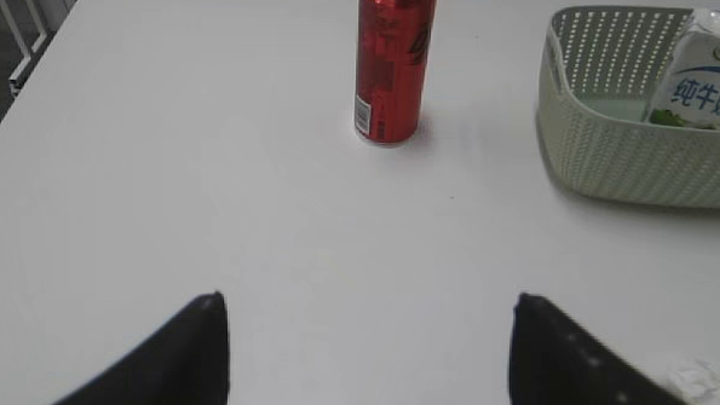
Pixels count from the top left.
How far left/right must the TCP travel to sit in line with the basket @ (622, 155)?
A: 7.2 inches to the right
B: 7.2 inches to the left

A

Tell me the along-axis distance from the gripper's tips to the basket @ (622, 155).
A: 6.1 inches
B: 23.1 inches
C: 45.0 inches
D: 11.9 inches

D

Fingertips to the milk @ (701, 88), what's the distance?
A: 67.7 inches
B: 17.5 inches
C: 34.4 inches
D: 133.0 inches

B

